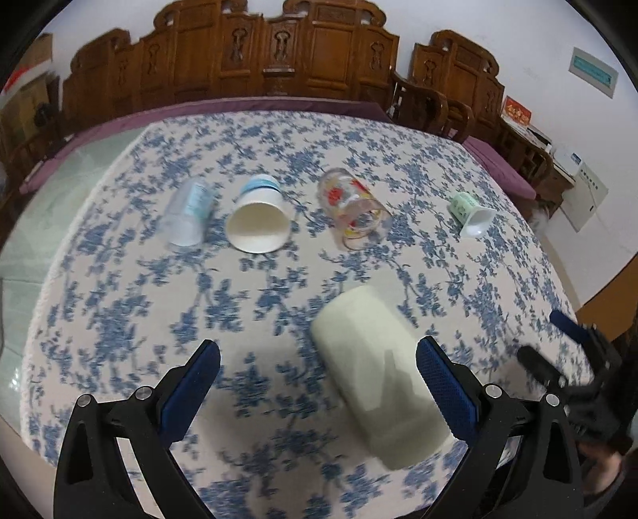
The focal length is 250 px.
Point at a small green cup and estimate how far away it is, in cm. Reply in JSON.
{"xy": [471, 211], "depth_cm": 32.3}
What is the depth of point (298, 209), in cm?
33.0
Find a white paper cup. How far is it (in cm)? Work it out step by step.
Location: (259, 215)
Edge pixels: (235, 203), (290, 231)
Apparent span = sqrt((290 - 235)**2 + (231 - 203)**2) = 62 px
True span ~ 6.5 cm
Depth = focal length * true span / apparent span = 250 * 6.5 / 62 = 26.2 cm
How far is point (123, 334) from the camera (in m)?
0.19
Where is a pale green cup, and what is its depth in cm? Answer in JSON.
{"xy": [375, 375], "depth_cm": 16.8}
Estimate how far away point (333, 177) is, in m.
0.30
